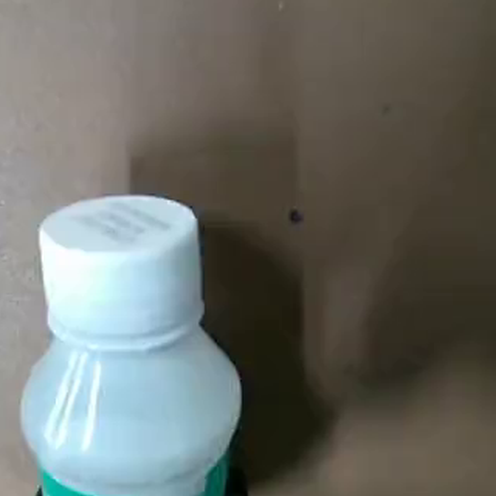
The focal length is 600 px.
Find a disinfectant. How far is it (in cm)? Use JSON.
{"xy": [134, 396], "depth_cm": 10.6}
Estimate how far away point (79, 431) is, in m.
0.107
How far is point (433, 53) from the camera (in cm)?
11.2
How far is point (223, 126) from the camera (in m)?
0.122
